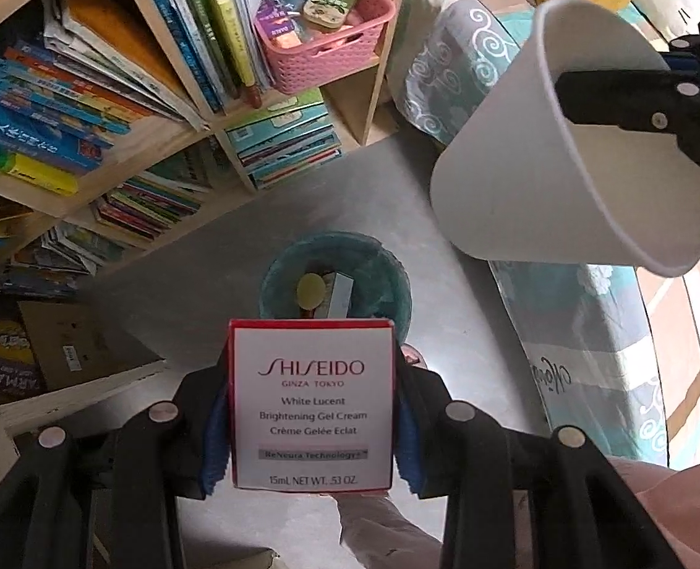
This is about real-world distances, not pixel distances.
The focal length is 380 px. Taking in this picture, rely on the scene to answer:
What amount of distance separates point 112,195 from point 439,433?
27.11 inches

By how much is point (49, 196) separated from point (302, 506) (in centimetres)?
86.6

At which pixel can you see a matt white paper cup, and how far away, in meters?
(571, 156), 0.058 meters

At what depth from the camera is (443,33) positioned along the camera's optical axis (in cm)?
50.0

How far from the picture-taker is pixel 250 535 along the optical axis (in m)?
0.812

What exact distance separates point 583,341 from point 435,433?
60.7 cm

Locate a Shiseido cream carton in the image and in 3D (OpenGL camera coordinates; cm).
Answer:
(312, 405), at (-0.8, -2.8, -8.4)

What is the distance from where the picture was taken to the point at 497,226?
10.3 cm

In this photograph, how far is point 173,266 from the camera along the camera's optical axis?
33.35 inches

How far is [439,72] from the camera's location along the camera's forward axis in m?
0.570

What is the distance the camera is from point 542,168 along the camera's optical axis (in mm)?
69

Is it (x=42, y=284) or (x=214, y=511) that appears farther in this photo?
(x=214, y=511)

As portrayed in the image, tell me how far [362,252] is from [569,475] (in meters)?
0.606

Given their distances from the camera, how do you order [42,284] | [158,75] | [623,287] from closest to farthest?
[158,75], [623,287], [42,284]

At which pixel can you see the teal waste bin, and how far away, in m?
(385, 281), 0.676 m

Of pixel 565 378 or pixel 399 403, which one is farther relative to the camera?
pixel 565 378

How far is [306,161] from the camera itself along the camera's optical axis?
0.829m

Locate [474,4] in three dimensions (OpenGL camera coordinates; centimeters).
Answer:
(21.1, 43.1, -45.8)

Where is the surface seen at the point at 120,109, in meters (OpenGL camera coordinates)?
(-0.333, 0.253, -0.439)

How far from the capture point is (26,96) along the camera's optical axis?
28.6 centimetres
